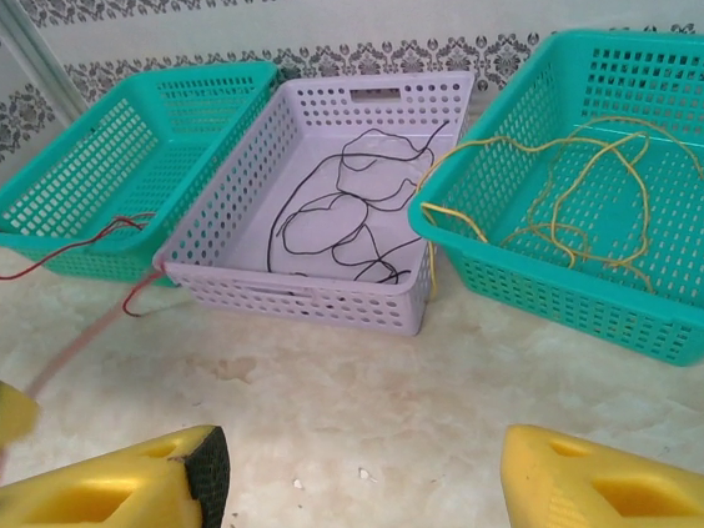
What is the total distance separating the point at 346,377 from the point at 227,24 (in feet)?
1.727

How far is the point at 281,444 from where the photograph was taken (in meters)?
0.398

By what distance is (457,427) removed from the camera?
376 millimetres

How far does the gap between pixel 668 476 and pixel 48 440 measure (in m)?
0.519

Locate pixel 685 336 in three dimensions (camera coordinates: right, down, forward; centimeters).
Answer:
(22.0, 4.8, 31.6)

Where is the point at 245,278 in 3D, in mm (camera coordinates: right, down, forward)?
(-90, 13, 419)

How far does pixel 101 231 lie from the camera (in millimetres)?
651

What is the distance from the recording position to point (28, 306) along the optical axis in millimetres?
589

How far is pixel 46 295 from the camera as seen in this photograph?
59.4 centimetres

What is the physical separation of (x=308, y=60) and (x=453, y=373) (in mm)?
485

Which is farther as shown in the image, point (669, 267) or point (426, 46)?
point (426, 46)

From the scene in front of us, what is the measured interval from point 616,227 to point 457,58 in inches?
11.45

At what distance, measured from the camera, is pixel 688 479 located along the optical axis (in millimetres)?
68

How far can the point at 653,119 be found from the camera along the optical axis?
0.529 metres

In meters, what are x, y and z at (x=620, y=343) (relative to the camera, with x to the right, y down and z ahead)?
(0.212, 0.063, 0.380)

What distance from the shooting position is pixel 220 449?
0.300ft

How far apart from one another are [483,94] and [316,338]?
15.51 inches

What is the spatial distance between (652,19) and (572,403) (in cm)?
41.8

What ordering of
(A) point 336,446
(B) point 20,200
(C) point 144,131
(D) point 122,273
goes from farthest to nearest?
(C) point 144,131, (B) point 20,200, (D) point 122,273, (A) point 336,446

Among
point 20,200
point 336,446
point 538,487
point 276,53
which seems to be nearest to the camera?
point 538,487

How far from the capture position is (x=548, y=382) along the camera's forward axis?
1.257 ft

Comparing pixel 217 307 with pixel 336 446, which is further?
pixel 217 307

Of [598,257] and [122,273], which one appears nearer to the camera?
[598,257]
